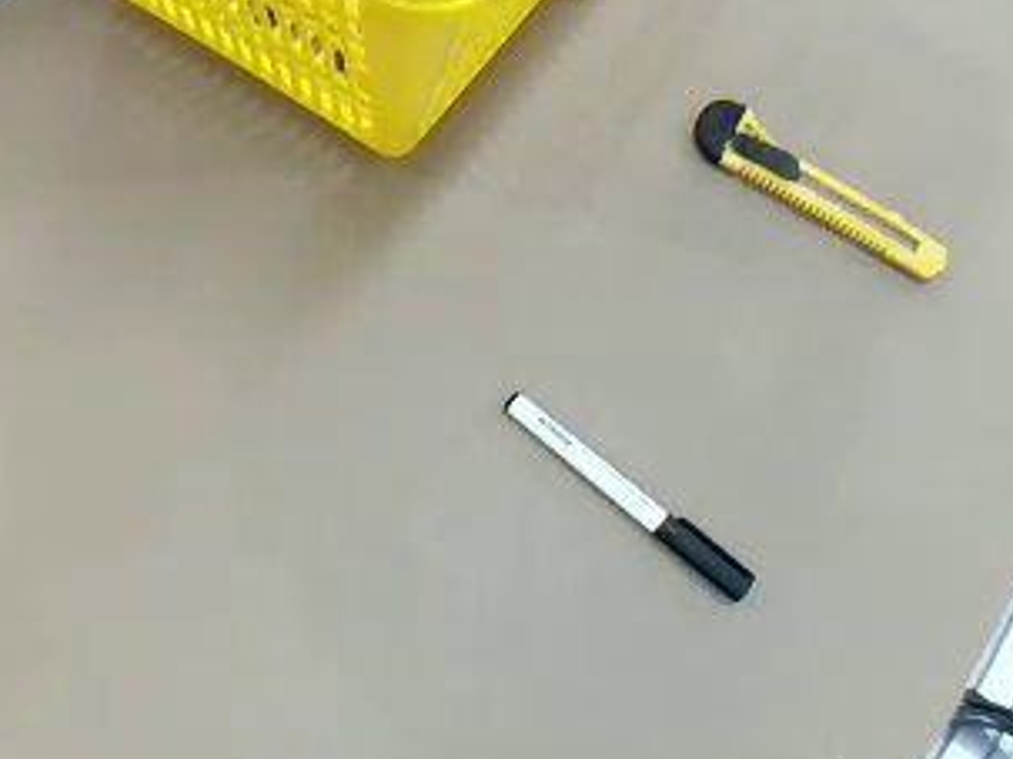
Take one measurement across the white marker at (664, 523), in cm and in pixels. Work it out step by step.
True size: about 13.7 cm
Endpoints: (512, 396), (748, 593)
Size in the image = sqrt((748 - 512)^2 + (593 - 396)^2) = 307 px
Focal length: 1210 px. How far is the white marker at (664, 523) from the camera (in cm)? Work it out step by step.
Depth = focal length * true size / size in the image = 1210 * 13.7 / 307 = 54.0 cm
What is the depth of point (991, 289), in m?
0.57
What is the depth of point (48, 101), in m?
0.57
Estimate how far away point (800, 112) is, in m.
0.59
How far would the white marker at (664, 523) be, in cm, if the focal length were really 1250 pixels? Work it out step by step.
Depth = focal length * true size / size in the image = 1250 * 13.7 / 307 = 55.8 cm
